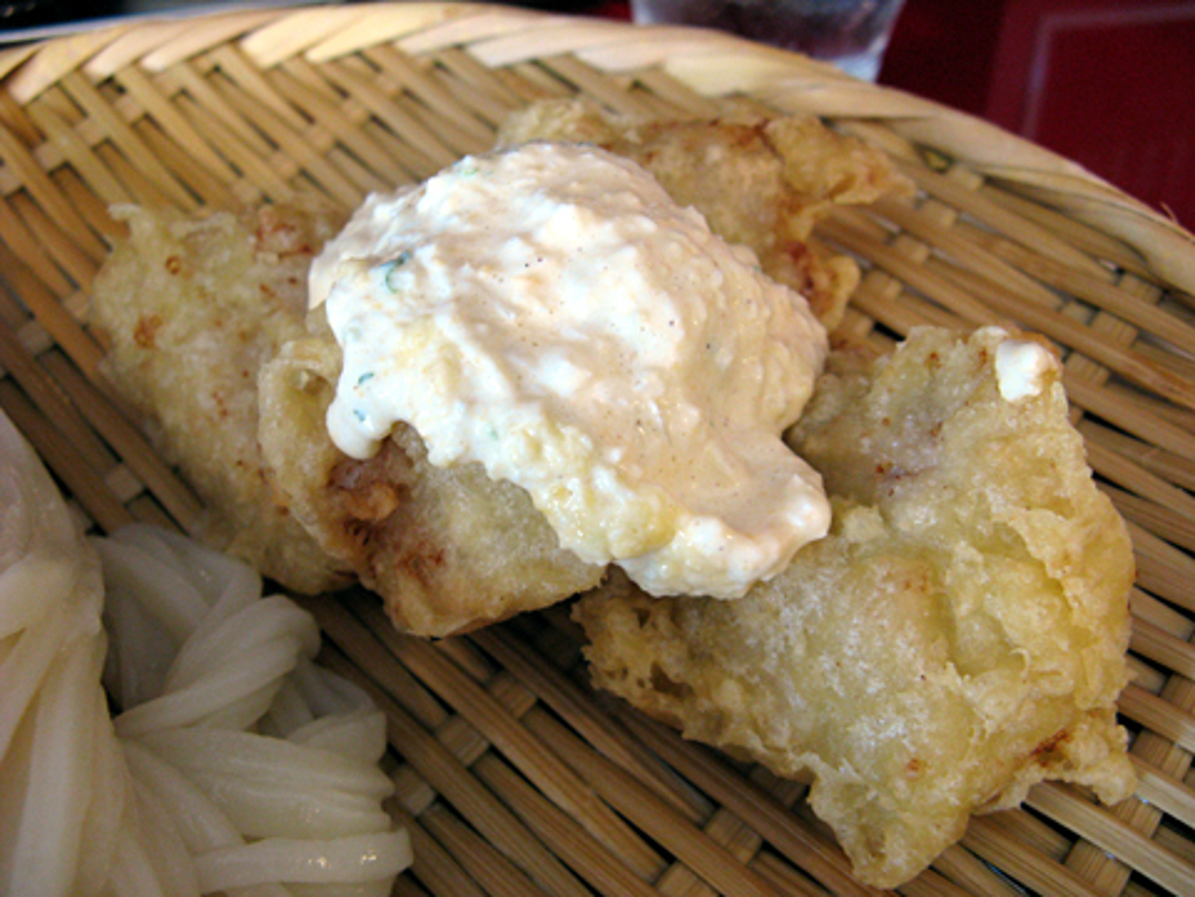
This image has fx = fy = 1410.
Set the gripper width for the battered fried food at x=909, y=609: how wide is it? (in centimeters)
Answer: 5.7 cm.
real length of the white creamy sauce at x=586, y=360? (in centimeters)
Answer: 6.4 cm.
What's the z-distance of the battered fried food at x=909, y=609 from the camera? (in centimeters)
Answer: 16.2 cm.
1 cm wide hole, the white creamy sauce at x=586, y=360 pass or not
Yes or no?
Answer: No.
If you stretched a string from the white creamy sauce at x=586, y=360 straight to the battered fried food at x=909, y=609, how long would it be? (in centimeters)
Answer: 4.7 cm.
